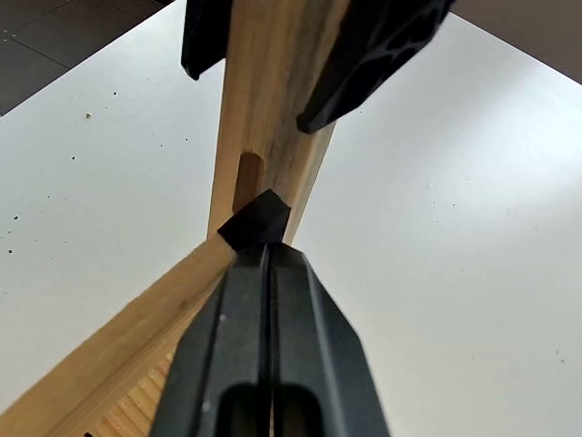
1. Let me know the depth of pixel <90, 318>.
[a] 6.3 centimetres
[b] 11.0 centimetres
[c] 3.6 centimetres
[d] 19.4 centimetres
[d] 19.4 centimetres
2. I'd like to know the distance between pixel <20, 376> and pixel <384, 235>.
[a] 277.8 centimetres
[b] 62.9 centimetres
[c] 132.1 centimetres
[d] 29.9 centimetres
[d] 29.9 centimetres
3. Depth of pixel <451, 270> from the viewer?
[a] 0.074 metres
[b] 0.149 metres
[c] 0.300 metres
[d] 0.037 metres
[c] 0.300 metres
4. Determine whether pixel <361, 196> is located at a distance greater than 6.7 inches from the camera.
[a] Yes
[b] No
[a] Yes
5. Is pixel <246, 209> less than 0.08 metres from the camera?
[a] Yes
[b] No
[b] No
